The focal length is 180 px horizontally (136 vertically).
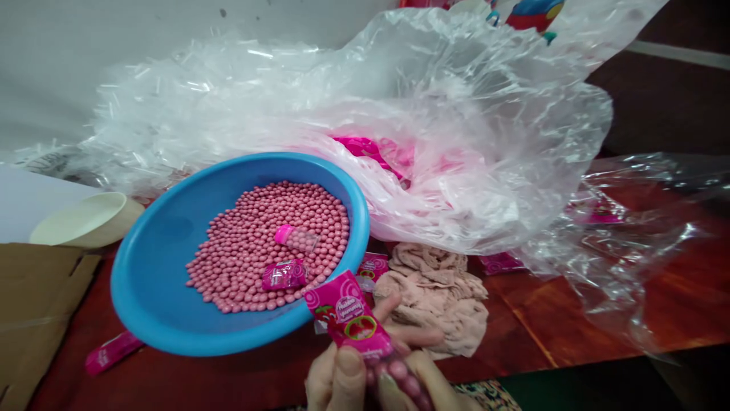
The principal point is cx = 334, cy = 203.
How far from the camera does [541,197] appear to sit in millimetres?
179

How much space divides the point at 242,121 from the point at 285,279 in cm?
33.7

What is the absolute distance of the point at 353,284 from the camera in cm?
12.8

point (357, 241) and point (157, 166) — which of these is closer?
point (357, 241)

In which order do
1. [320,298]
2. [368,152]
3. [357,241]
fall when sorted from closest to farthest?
1. [320,298]
2. [357,241]
3. [368,152]

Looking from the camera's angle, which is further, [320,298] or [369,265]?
[369,265]

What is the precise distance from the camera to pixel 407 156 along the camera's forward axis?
1.043 feet

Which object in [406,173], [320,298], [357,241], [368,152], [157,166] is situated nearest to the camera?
[320,298]

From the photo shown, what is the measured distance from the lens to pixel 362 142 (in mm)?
379

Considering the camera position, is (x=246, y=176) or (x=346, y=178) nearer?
(x=346, y=178)

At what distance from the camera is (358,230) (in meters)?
0.20

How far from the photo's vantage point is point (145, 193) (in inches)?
16.60

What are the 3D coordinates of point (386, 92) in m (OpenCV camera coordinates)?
(0.083, -0.238, 0.289)

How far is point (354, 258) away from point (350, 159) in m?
0.18

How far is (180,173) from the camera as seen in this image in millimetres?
445

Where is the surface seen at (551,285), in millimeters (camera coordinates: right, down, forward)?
(275, 137, 228)

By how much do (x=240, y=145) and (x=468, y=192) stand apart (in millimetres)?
354

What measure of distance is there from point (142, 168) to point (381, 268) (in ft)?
2.07

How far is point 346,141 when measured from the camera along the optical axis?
0.36 meters

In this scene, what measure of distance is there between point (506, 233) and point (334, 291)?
20.9cm

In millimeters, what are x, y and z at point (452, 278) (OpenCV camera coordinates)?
(145, 121, 221)

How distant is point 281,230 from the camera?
10.70 inches

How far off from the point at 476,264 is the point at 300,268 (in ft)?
0.79
